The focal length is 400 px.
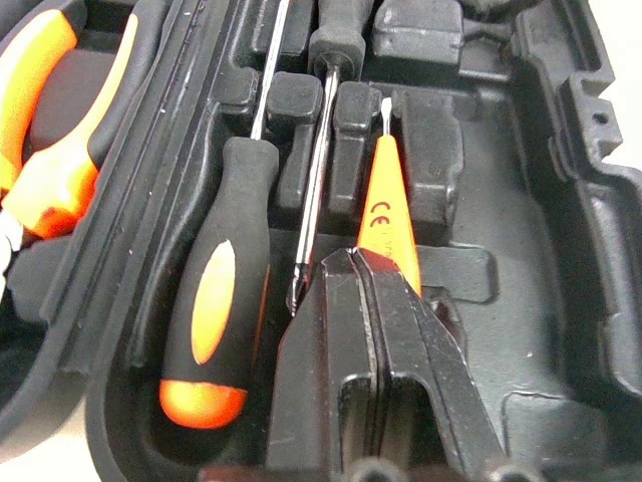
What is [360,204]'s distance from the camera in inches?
4.85

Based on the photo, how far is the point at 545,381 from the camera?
0.111m

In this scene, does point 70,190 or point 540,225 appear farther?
point 540,225

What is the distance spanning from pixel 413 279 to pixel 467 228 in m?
0.047

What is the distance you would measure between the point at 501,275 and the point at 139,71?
135mm

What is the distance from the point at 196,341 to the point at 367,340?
50mm

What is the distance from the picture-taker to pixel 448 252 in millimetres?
128

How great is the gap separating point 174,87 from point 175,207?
0.142 ft

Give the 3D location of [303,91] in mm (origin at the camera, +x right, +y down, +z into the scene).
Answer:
(-6, -51, 134)

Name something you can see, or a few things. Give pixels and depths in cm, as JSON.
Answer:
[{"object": "orange tester screwdriver", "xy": [386, 205], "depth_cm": 11.1}, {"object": "pliers", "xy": [58, 183], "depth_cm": 10.8}]

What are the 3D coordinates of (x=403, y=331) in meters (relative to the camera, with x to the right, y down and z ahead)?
(0.013, 0.014, 0.063)

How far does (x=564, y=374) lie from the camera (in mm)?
111

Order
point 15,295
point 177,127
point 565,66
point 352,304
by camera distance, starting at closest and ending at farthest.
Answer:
point 352,304, point 15,295, point 177,127, point 565,66

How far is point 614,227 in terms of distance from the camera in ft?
0.379

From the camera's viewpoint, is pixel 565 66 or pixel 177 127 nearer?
pixel 177 127

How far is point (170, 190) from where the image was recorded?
11.0 cm

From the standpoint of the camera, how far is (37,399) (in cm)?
8.6

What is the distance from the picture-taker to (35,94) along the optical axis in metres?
0.132
